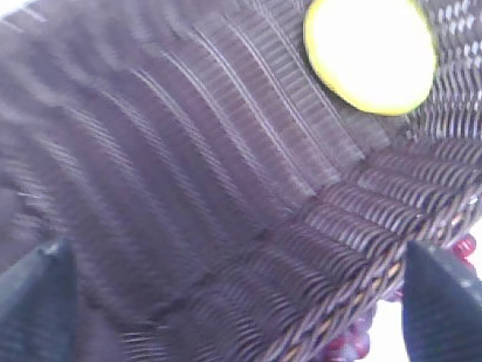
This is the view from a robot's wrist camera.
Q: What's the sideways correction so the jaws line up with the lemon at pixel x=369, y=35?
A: Right: 9.1 centimetres.
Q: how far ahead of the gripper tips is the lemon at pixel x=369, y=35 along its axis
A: Approximately 28.0 centimetres.
